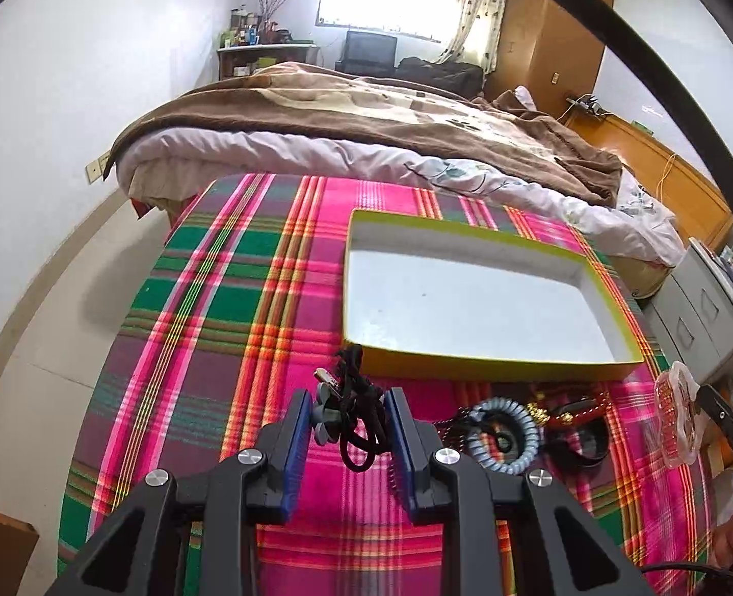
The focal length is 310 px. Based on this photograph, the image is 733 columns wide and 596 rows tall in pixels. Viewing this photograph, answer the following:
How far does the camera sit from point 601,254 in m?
0.400

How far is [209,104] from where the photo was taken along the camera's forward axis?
2.025 feet

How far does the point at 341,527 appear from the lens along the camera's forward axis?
12.9 cm

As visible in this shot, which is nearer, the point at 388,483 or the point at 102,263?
the point at 388,483

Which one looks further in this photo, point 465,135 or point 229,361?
point 465,135

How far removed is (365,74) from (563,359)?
266.0 centimetres

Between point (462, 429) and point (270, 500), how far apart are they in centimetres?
13.5

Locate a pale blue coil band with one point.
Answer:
[503, 440]

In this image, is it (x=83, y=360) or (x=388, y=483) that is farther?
(x=83, y=360)

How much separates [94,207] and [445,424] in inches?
61.66

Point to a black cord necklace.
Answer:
(356, 425)

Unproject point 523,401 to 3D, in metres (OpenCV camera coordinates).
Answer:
(0.116, 0.074, 0.200)

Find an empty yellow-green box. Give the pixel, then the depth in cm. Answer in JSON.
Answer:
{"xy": [497, 365], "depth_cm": 18.4}

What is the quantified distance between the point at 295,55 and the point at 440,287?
8.321ft

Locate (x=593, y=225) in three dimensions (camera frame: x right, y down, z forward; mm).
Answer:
(632, -210, 686)

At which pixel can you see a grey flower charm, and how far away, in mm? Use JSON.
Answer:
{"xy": [324, 414], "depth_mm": 109}

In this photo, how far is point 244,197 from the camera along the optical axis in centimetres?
32.8

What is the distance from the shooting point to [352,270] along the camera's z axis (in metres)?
0.262

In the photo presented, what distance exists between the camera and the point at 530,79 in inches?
59.81

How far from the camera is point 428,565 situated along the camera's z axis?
118 mm

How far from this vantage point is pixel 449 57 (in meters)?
1.996
